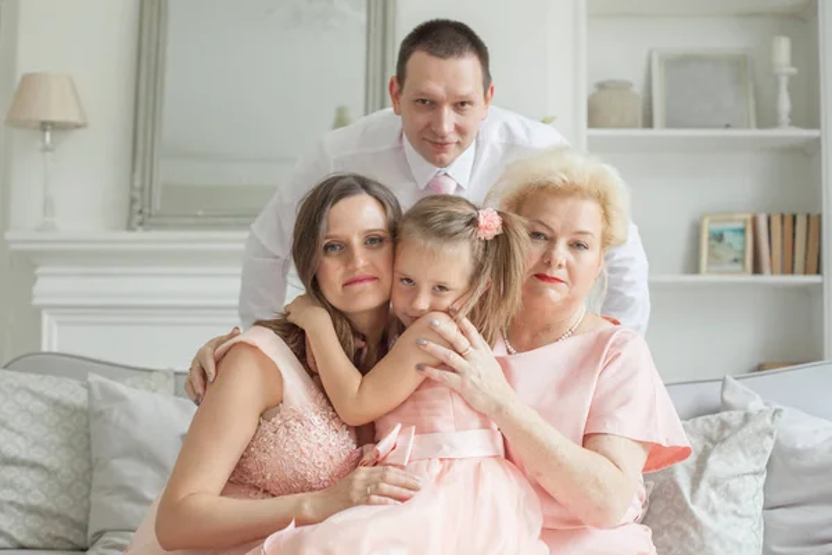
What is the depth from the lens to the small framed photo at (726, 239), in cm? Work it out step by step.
Edge pixels: (726, 213), (726, 274)
Physical span across the view: about 25.0 cm
Span in the image = 274 - 213 = 61 px
Focal length: about 1020 px
Depth = focal length * physical span / span in the image = 1020 * 25.0 / 61 = 418.0 cm
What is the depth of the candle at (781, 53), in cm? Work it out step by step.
Edge pixels: (781, 35), (781, 66)
Physical span across the view: about 12.6 cm
Span in the image = 66 - 35 = 31 px
Depth = focal length * physical span / span in the image = 1020 * 12.6 / 31 = 414.6 cm
